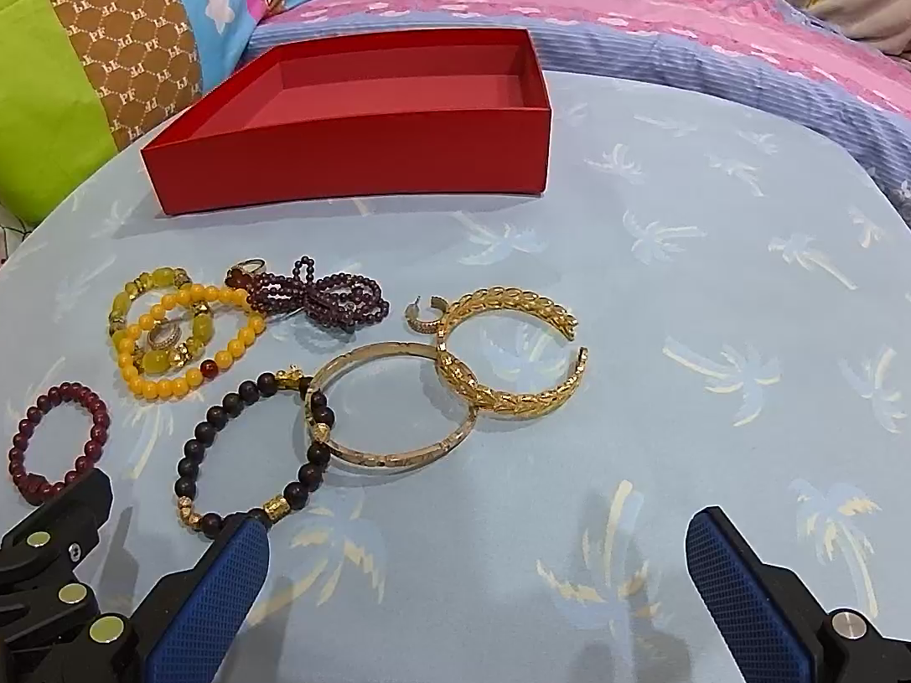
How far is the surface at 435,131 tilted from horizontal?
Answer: 88 degrees
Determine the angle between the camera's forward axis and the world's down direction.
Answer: 44 degrees
